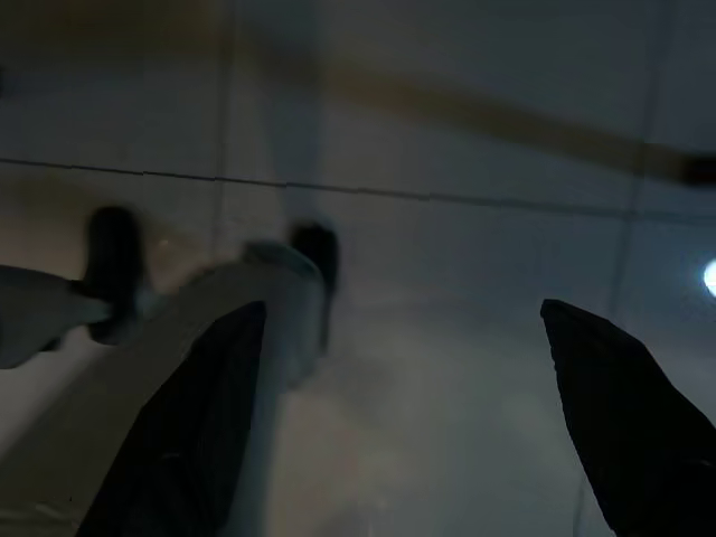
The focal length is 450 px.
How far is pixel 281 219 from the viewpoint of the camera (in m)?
0.609

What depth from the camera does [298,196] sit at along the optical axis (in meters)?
0.602

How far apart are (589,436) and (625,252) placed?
600mm

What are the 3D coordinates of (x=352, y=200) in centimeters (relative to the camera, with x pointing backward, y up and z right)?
(-59.6, 8.4, -0.7)

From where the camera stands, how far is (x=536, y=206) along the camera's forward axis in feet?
1.947

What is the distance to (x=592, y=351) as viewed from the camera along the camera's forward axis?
0.089 meters

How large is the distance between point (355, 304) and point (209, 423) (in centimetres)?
54.4

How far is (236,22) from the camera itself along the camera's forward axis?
595mm

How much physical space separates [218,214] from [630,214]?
0.551m

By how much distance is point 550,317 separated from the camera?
10.9cm

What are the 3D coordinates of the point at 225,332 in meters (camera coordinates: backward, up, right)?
(-0.094, -0.014, -0.028)

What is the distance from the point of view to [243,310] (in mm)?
107

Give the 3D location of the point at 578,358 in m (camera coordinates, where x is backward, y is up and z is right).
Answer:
(-0.094, -0.020, 0.046)

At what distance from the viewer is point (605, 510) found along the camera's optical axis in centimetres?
8.2

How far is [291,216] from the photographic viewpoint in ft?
2.004
